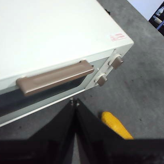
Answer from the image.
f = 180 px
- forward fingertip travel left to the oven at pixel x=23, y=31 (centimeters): 20.5
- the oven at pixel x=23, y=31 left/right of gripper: left
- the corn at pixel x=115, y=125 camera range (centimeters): 46.2
